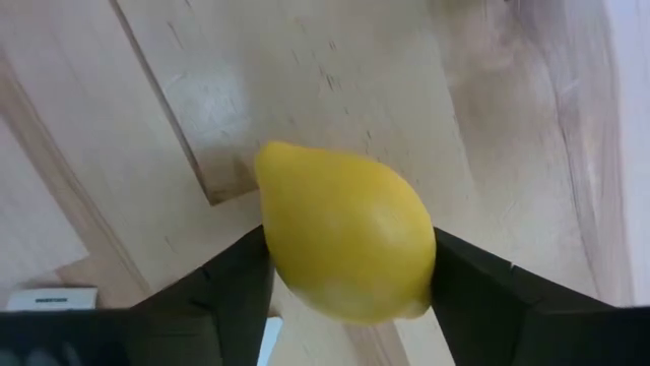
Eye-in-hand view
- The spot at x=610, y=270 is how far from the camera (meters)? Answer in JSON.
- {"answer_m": 0.139}
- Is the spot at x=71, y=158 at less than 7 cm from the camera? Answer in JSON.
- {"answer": false}
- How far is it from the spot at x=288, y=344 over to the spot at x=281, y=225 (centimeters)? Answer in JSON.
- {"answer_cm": 7.1}
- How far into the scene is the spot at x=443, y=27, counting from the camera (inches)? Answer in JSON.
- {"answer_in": 4.2}
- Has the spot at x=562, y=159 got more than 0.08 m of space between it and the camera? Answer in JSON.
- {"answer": true}
